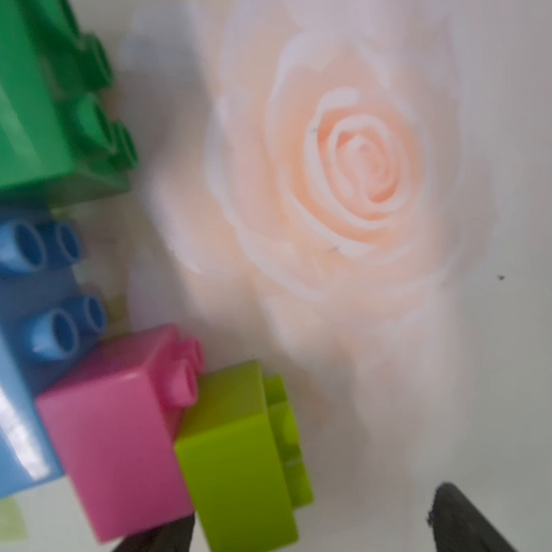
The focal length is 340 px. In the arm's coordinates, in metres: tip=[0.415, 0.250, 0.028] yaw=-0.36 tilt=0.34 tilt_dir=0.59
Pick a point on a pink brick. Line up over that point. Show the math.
Pink brick: pixel (113, 408)
Going straight down, the gripper lands at: (300, 446)
Gap right in the image: about -0.043 m
Gap up in the image: about 0.036 m
Image right, in the arm's axes = (cos(yaw), sin(yaw)) = (cos(-0.36), sin(-0.36)) = (0.936, -0.352)
Image up, in the arm's axes = (-sin(yaw), cos(yaw)) = (0.352, 0.936)
Move = gap right * image right + gap up * image up = -0.043 * (0.936, -0.352) + 0.036 * (0.352, 0.936) = (-0.028, 0.049) m
Goal = tip + move = (0.415, 0.250) + (-0.028, 0.049) = (0.387, 0.299) m
Distance to move = sqrt((-0.028)^2 + 0.049^2) = 0.056 m
Lined up before the move (within 0.02 m)? 0.056 >= 0.02, so no
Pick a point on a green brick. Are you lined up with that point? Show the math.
Green brick: pixel (237, 450)
Going straight down, the gripper lands at: (300, 446)
Gap right in the image: about -0.020 m
Gap up in the image: about 0.024 m
Image right, in the arm's axes = (cos(yaw), sin(yaw)) = (cos(-0.36), sin(-0.36)) = (0.936, -0.352)
Image up, in the arm's axes = (-sin(yaw), cos(yaw)) = (0.352, 0.936)
Move = gap right * image right + gap up * image up = -0.020 * (0.936, -0.352) + 0.024 * (0.352, 0.936) = (-0.010, 0.030) m
Goal = tip + move = (0.415, 0.250) + (-0.010, 0.030) = (0.405, 0.280) m
Distance to move = sqrt((-0.010)^2 + 0.030^2) = 0.032 m
Lined up (within 0.02 m)? 0.032 >= 0.02, so no
